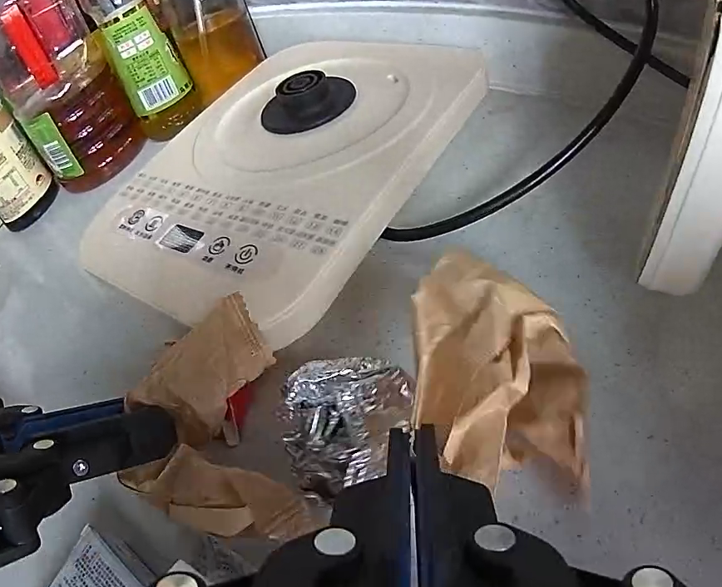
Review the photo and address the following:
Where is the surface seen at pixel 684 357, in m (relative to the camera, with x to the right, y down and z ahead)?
(0.119, 0.023, 0.161)

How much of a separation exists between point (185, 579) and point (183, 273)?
0.548ft

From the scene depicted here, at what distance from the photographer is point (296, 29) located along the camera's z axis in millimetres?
346

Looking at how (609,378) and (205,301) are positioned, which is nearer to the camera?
(609,378)

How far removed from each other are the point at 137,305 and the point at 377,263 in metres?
0.130

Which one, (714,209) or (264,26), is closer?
(714,209)

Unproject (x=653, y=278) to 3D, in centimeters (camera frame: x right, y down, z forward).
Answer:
(9.9, -0.6, 15.3)

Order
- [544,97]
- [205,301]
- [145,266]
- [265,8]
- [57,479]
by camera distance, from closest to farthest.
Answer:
1. [57,479]
2. [205,301]
3. [145,266]
4. [544,97]
5. [265,8]

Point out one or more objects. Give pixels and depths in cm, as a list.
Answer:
- foil ball (343,412): 14.9 cm

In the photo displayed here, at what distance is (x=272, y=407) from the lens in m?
0.194

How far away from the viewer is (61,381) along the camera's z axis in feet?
0.772

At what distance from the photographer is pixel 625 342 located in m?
0.171

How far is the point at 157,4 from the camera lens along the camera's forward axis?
298 mm

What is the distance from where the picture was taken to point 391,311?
20.8cm

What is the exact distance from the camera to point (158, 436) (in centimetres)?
14.8

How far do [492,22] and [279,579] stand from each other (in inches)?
11.58

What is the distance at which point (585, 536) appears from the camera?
13.5 centimetres
